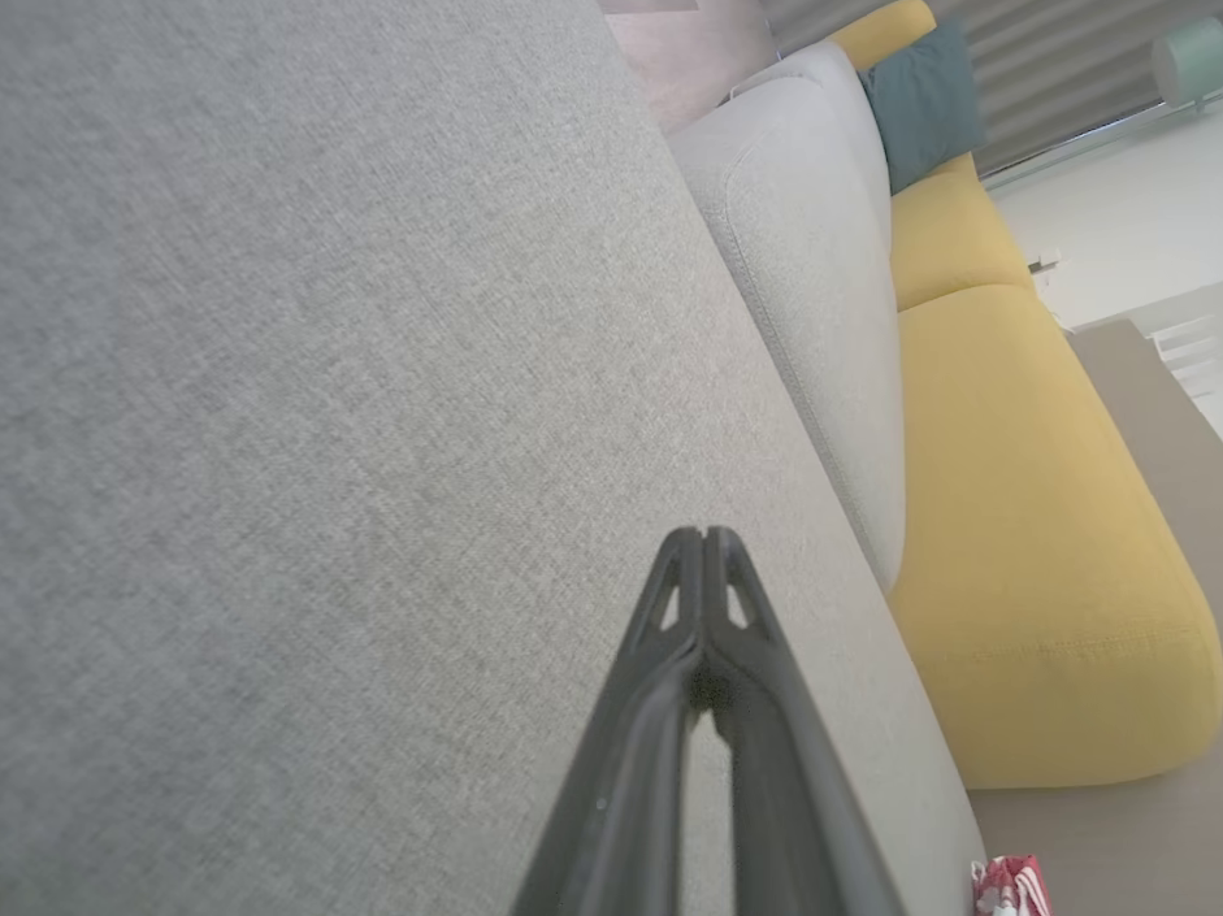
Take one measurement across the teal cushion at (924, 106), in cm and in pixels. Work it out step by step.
Real size ≈ 42.5 cm
Opposite edges: (908, 46), (940, 163)
Size in pixels = √((940 - 908)² + (163 - 46)²) = 121 px
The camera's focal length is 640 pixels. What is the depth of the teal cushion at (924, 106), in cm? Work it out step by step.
Distance from the camera = focal length × real size / size in pixels = 640 × 42.5 / 121 = 224.8 cm
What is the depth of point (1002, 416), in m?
1.085
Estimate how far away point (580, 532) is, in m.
0.196
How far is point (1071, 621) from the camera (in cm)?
73.0
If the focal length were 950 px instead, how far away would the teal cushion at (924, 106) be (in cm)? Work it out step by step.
Distance from the camera = focal length × real size / size in pixels = 950 × 42.5 / 121 = 333.7 cm
